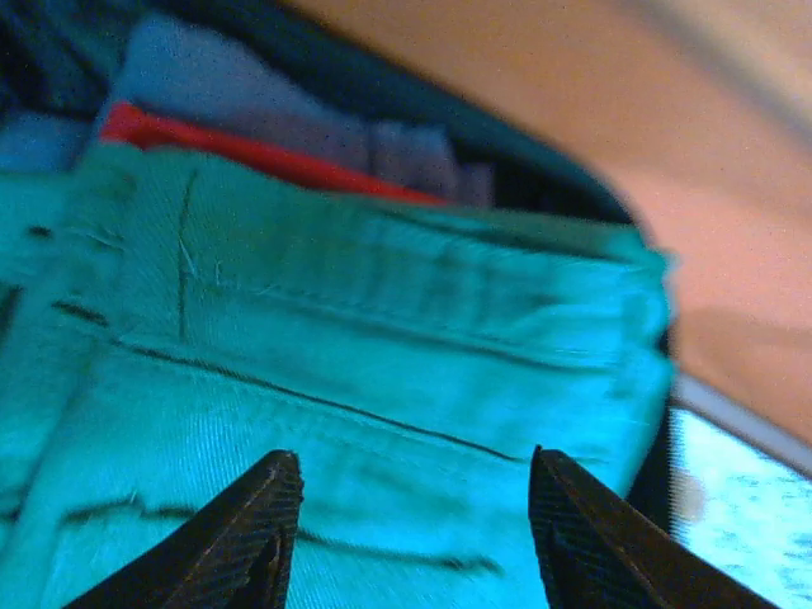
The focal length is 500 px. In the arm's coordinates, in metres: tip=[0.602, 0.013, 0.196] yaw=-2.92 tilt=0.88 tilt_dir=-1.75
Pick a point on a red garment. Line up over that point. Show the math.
Red garment: at (131, 126)
Going straight down, the gripper lands at: (326, 474)
Offset right in the image ≈ -0.072 m
Offset up in the image ≈ 0.113 m
Image right, in the arm's axes = (cos(yaw), sin(yaw)) = (cos(-2.92), sin(-2.92)) = (-0.976, -0.220)
Image up, in the arm's axes = (-sin(yaw), cos(yaw)) = (0.220, -0.976)
Move = offset right * image right + offset up * image up = -0.072 * (-0.976, -0.220) + 0.113 * (0.220, -0.976) = (0.095, -0.094) m
Goal = tip + move = (0.602, 0.013) + (0.095, -0.094) = (0.697, -0.081) m
Length of the move = sqrt(0.095^2 + (-0.094)^2) = 0.134 m
Lined up before moving (within 0.02 m)? 0.134 >= 0.02, so no
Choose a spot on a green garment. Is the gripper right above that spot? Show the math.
Green garment: at (223, 314)
Going straight down, the gripper lands at: (326, 474)
Offset right in the image ≈ -0.035 m
Offset up in the image ≈ 0.048 m
Image right, in the arm's axes = (cos(yaw), sin(yaw)) = (cos(-2.92), sin(-2.92)) = (-0.976, -0.220)
Image up, in the arm's axes = (-sin(yaw), cos(yaw)) = (0.220, -0.976)
Move = offset right * image right + offset up * image up = -0.035 * (-0.976, -0.220) + 0.048 * (0.220, -0.976) = (0.045, -0.039) m
Goal = tip + move = (0.602, 0.013) + (0.045, -0.039) = (0.647, -0.026) m
Length of the move = sqrt(0.045^2 + (-0.039)^2) = 0.060 m
Lined up (within 0.02 m)? 0.060 >= 0.02, so no
